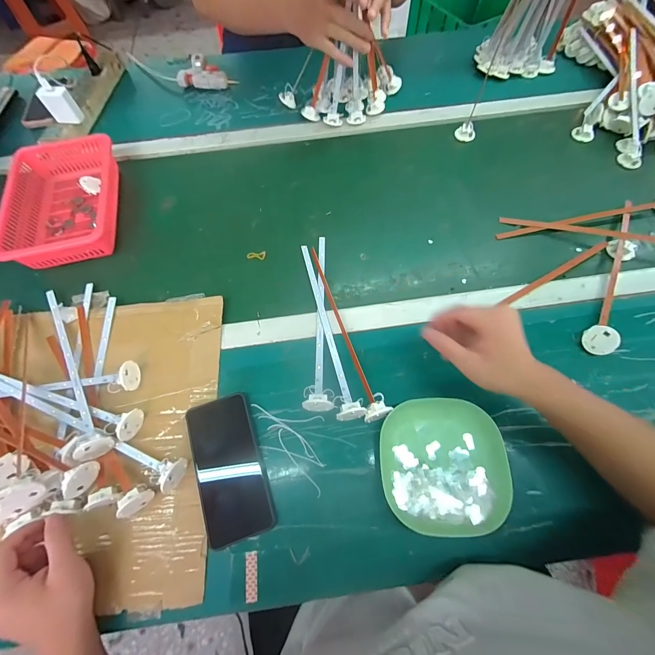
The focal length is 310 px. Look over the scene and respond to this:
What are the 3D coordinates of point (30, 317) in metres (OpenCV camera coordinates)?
(-0.459, -0.015, 0.477)

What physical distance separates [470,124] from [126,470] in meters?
0.826

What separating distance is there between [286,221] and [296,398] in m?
0.313

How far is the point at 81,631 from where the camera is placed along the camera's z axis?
1.007ft

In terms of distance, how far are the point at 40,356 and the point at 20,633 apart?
1.057ft

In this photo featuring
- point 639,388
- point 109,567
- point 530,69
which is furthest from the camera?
point 530,69

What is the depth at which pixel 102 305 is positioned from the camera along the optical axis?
0.486 metres

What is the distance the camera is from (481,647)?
231mm

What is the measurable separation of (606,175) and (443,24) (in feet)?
5.956

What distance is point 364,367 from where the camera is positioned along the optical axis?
42.9 cm

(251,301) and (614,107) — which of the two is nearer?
(251,301)

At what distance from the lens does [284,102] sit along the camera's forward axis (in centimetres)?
65.7

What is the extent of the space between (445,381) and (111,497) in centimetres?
43.6

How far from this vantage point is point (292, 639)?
435mm

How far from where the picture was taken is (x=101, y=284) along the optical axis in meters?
0.511

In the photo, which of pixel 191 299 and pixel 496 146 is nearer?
pixel 191 299

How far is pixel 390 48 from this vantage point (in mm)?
767

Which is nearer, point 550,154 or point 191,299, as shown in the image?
point 191,299

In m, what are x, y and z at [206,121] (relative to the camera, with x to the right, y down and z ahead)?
(-0.262, -0.446, 0.667)

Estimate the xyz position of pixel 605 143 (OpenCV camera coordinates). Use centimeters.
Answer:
(55.2, -36.7, 61.4)

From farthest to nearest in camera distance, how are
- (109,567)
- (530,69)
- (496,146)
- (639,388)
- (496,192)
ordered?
(530,69) → (496,146) → (496,192) → (639,388) → (109,567)

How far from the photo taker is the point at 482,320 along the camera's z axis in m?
0.316
